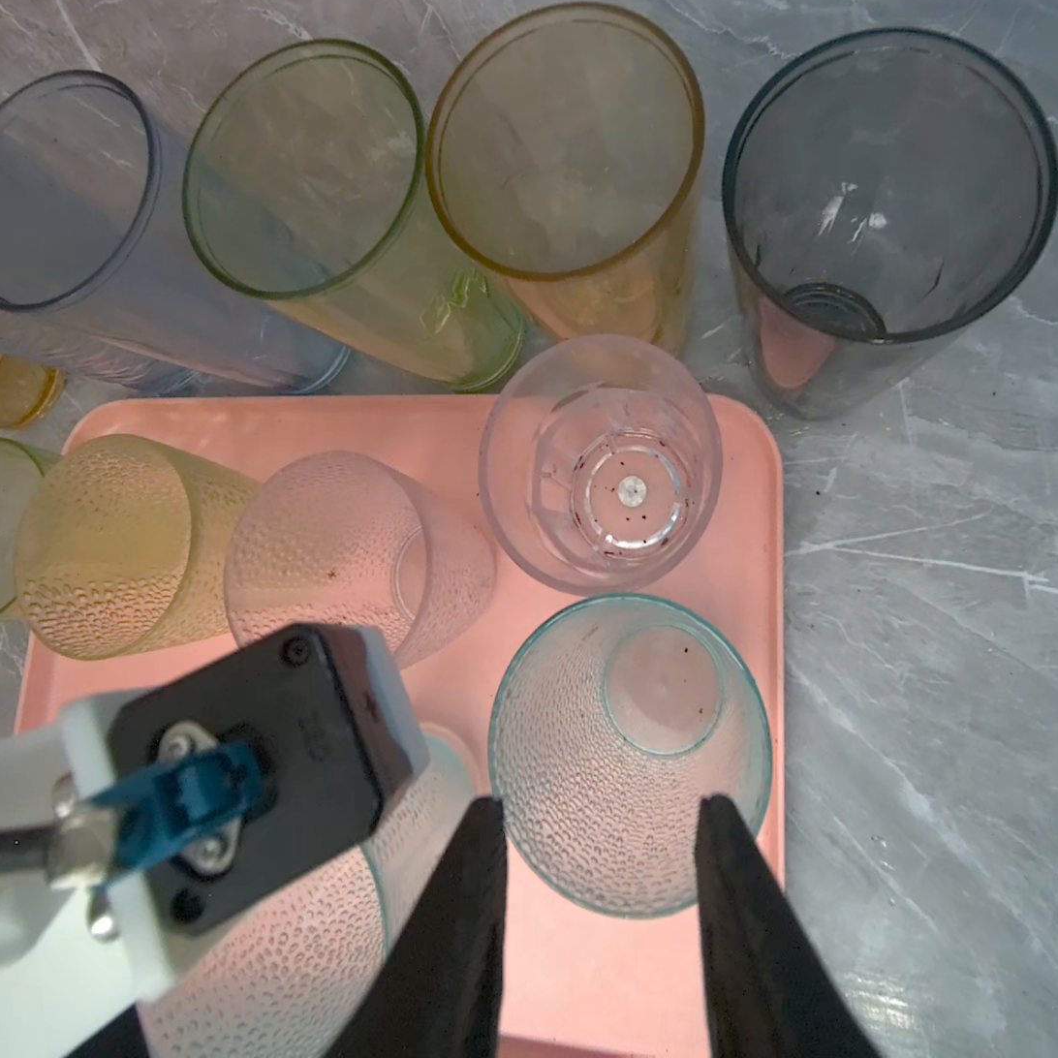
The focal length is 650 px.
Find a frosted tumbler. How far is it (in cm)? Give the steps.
Position in the image: (630, 725)
Opposite edges: (528, 863), (725, 640)
Size in pixels = √((725 − 528)² + (863 − 640)²) = 298 px
True size ≈ 7.9 cm
Distance from the camera = focal length × true size / size in pixels = 650 × 7.9 / 298 = 17.2 cm
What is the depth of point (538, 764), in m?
0.185
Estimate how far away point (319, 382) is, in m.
0.341
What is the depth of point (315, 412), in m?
0.342
